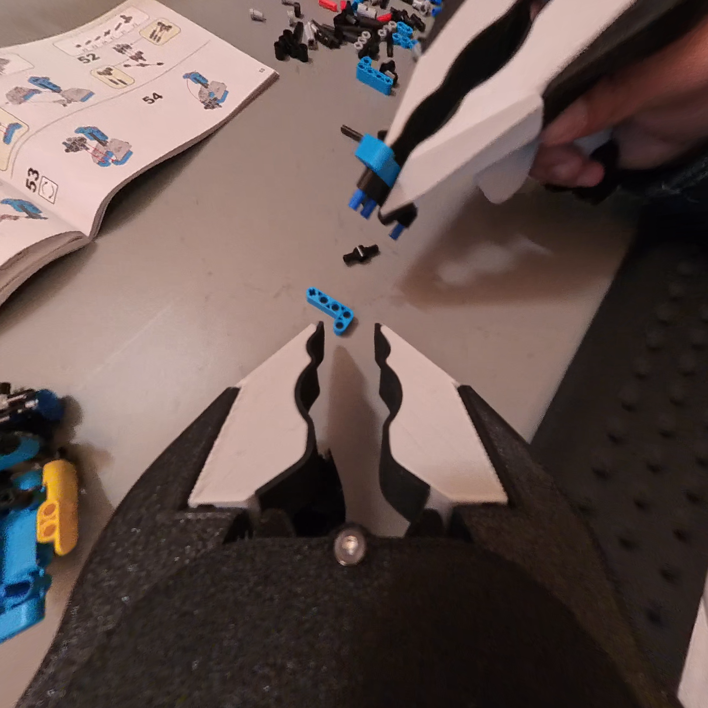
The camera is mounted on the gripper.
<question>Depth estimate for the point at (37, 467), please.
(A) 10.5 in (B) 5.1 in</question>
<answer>(B) 5.1 in</answer>
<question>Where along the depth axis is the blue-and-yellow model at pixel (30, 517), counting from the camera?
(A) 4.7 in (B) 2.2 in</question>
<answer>(A) 4.7 in</answer>
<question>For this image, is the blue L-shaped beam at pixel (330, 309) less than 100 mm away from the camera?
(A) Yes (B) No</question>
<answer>(B) No</answer>
